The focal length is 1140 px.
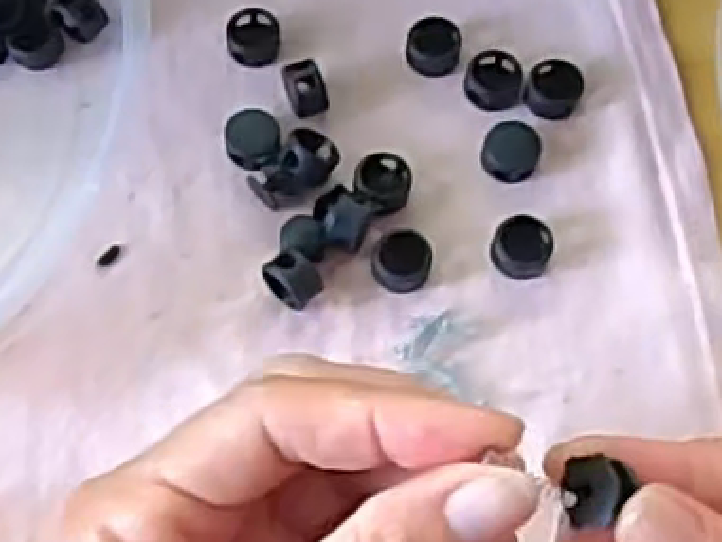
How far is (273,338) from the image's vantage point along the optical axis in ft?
1.077

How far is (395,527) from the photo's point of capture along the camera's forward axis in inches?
8.11

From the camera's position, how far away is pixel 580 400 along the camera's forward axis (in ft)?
1.063

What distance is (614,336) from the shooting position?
0.333 metres

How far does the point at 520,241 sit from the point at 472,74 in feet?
0.186

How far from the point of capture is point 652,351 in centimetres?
33.1

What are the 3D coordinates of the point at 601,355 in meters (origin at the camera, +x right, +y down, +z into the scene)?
(0.067, 0.024, 0.330)

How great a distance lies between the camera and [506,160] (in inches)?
13.59

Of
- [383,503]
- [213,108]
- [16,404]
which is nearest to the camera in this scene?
[383,503]

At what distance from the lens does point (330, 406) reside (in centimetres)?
21.3

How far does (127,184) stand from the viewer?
1.127 ft

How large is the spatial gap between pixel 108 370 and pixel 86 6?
4.58 inches

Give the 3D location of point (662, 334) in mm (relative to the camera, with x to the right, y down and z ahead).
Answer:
(85, 18, 333)

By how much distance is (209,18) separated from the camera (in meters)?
0.366

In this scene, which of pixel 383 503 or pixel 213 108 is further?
pixel 213 108

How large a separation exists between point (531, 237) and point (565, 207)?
0.019 metres

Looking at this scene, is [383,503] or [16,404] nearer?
[383,503]

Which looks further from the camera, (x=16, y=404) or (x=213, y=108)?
(x=213, y=108)

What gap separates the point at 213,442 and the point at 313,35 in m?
0.185

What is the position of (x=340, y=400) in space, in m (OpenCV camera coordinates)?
(-0.004, 0.024, 0.213)

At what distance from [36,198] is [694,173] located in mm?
199

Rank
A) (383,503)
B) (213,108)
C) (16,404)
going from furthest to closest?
(213,108)
(16,404)
(383,503)

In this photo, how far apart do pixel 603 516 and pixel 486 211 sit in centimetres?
14.3
